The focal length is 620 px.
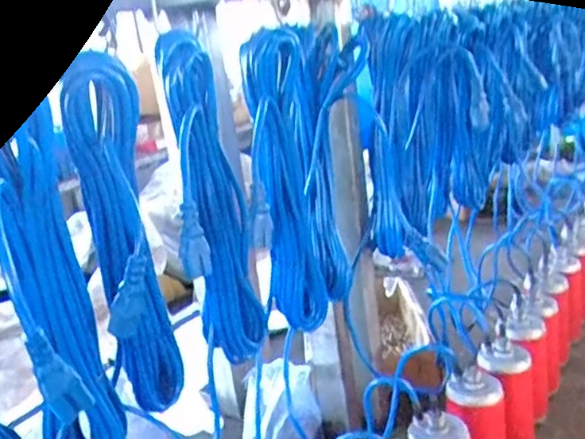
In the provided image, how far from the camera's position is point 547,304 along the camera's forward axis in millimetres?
1076

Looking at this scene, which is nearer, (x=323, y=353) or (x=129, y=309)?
(x=129, y=309)

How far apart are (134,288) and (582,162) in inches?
79.23

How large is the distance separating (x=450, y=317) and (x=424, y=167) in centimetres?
25.0

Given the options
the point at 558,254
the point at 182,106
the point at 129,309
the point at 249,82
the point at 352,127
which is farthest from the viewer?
the point at 558,254

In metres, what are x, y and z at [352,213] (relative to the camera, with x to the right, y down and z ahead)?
(0.089, -0.009, 0.930)

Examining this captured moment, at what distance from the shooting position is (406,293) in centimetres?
135.2

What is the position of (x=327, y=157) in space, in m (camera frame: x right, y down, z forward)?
(0.044, -0.080, 0.802)

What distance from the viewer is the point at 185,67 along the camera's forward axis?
575mm

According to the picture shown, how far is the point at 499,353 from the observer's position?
3.057ft

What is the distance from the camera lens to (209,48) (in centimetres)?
96.9

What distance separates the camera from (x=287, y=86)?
2.248 feet

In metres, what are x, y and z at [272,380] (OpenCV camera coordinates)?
(-0.033, 0.259, 1.007)

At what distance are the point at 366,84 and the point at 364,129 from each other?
0.063 metres

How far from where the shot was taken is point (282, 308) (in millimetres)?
776

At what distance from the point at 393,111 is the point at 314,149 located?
6.42 inches

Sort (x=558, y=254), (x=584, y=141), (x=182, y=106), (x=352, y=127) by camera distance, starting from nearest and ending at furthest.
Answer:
(x=182, y=106) → (x=352, y=127) → (x=558, y=254) → (x=584, y=141)

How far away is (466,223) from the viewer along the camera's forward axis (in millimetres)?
1187

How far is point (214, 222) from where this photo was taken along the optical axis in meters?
0.640

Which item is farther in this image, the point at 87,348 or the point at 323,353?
the point at 323,353

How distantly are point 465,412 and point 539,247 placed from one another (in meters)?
0.531

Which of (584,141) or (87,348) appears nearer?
(87,348)

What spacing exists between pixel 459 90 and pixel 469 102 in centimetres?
3.4
